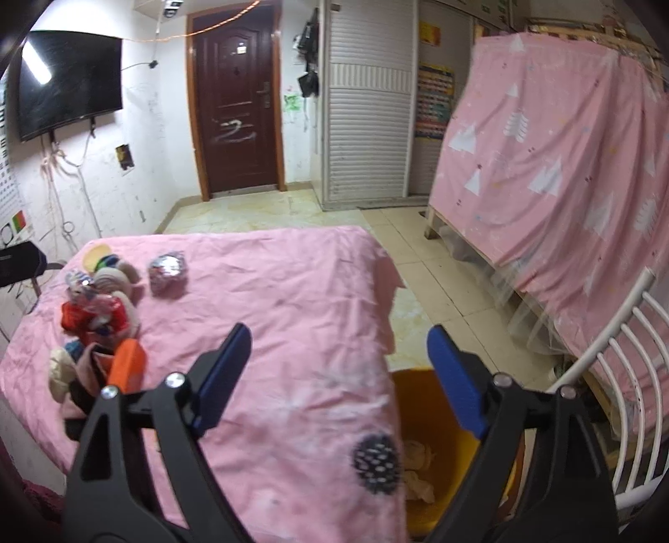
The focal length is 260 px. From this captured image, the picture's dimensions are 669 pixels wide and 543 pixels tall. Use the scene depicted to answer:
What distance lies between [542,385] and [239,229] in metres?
2.241

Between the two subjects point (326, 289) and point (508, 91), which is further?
point (508, 91)

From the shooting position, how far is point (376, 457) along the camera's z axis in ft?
0.455

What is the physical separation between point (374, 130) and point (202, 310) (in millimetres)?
1975

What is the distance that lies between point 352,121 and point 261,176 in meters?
1.170

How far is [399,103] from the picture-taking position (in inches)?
67.75

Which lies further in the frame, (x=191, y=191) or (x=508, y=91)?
(x=191, y=191)

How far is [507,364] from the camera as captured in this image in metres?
0.962

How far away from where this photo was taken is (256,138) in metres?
2.228

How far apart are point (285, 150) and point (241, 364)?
2586 millimetres

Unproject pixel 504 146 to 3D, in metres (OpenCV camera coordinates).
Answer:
(0.867, -0.613, 1.044)

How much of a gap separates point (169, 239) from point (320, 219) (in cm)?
173.2

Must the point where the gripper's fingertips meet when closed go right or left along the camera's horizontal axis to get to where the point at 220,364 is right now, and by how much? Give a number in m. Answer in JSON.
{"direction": "left", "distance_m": 0.045}

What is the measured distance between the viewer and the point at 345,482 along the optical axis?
11.7 centimetres

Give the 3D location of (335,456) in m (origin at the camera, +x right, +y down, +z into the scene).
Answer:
(-0.002, 0.126, 0.132)

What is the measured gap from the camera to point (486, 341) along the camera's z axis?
108.4 cm

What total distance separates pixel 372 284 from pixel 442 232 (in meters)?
1.621

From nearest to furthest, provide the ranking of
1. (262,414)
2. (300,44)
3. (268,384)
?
(262,414) → (268,384) → (300,44)

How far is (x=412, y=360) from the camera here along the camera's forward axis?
1.037m

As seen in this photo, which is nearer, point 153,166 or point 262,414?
point 262,414

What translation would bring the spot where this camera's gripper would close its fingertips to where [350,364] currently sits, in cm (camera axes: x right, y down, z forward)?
(0.8, 4.6, 6.8)

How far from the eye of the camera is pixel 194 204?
7.793 ft

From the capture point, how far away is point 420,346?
109.3cm

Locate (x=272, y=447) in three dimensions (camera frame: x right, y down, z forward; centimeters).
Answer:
(-4.5, 12.5, 13.8)

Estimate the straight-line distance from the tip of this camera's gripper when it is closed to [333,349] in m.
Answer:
0.087

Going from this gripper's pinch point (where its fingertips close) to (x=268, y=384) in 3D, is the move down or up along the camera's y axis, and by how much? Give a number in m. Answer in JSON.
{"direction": "down", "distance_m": 0.057}

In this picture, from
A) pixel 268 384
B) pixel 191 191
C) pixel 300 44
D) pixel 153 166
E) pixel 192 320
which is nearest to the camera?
pixel 268 384
